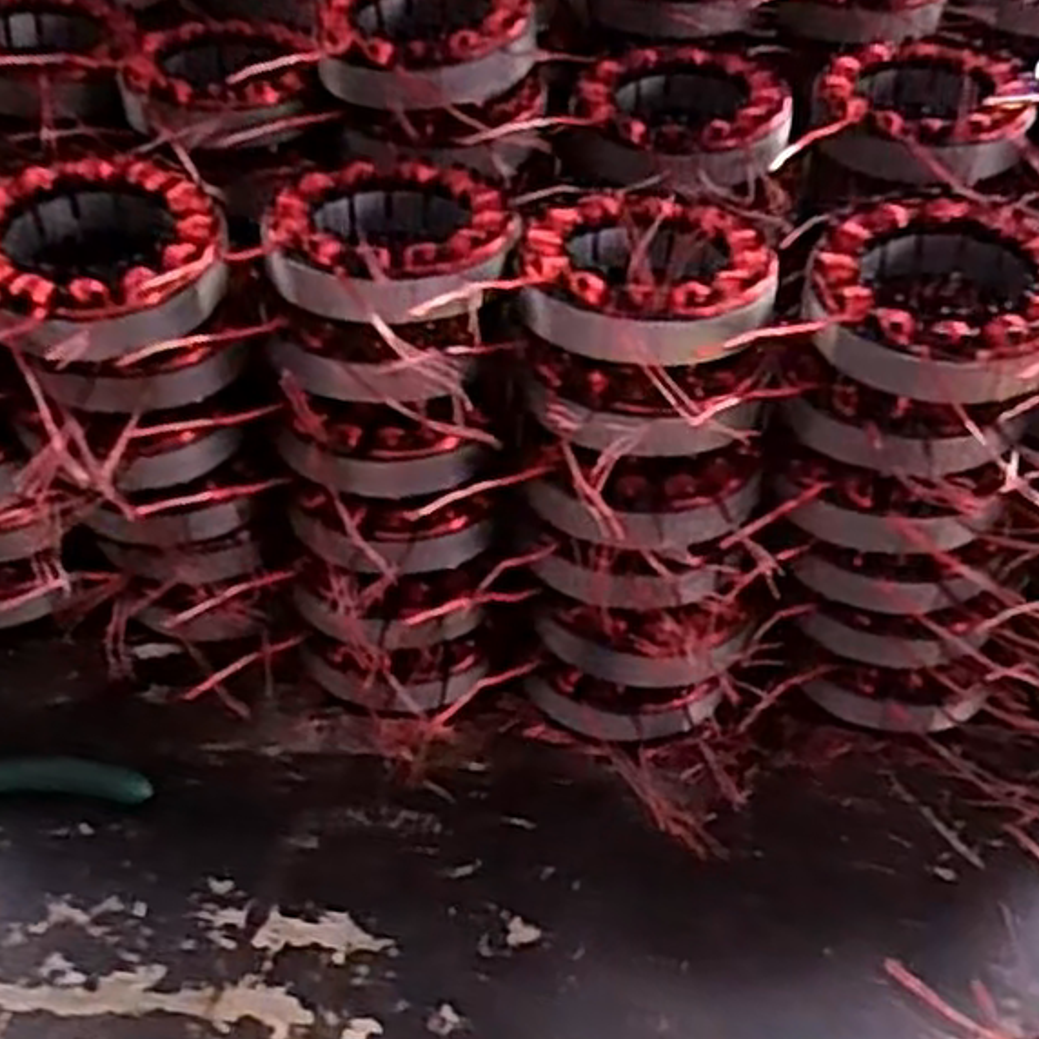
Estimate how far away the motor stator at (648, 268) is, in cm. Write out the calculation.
Edge pixels: (518, 271), (777, 290)
Actual size ≈ 8.9 cm
Size in pixels = sqrt((777 - 518)^2 + (290 - 271)^2) = 260 px
Focal length ≈ 1250 px
Distance from the camera = focal length * actual size / size in pixels = 1250 * 8.9 / 260 = 42.8 cm
